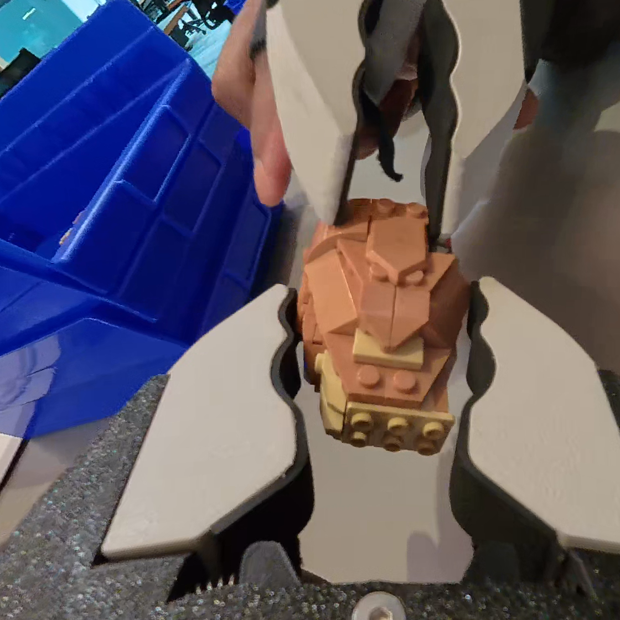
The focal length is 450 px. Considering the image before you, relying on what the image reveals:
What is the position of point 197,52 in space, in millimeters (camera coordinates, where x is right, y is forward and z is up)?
(-924, 4164, 2229)

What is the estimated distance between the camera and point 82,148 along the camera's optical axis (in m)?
0.416

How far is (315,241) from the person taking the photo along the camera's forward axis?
122 millimetres

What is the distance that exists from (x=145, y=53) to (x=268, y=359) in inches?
13.00

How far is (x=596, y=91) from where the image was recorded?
0.254 meters

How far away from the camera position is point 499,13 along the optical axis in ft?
0.418

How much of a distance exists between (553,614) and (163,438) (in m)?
0.064

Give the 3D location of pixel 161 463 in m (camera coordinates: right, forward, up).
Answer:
(-0.023, 0.077, -0.025)

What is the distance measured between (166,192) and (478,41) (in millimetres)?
207

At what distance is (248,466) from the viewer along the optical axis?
74 mm

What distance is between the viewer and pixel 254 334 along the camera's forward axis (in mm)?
106

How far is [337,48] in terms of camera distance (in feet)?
0.379

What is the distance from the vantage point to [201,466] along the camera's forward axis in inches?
2.97

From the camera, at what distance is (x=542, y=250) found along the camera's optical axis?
215 mm

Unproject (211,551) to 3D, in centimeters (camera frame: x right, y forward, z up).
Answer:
(-1.3, 6.5, -3.4)
